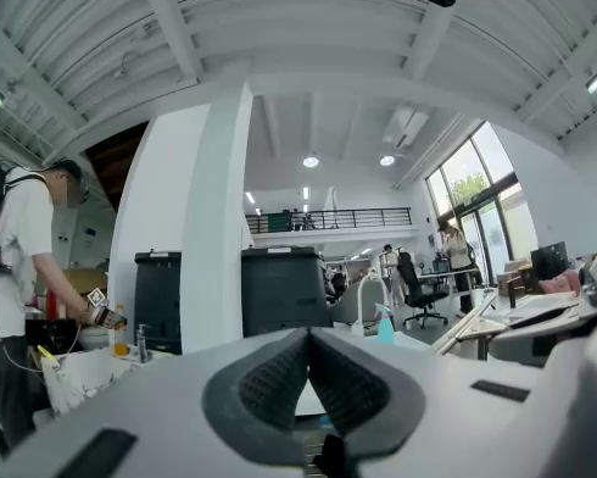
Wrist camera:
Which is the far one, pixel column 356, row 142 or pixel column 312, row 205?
I think pixel column 312, row 205.
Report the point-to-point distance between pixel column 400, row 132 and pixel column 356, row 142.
approx 1.51 meters
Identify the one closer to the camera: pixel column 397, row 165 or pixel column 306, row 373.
Pretty sure it's pixel column 306, row 373.
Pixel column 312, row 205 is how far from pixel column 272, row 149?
It comes to 2.51 meters.
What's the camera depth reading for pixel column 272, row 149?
Close to 6.15 meters.
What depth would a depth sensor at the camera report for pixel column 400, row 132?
Somewhere near 4.57 meters.
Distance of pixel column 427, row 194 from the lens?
5.76 meters, roughly.
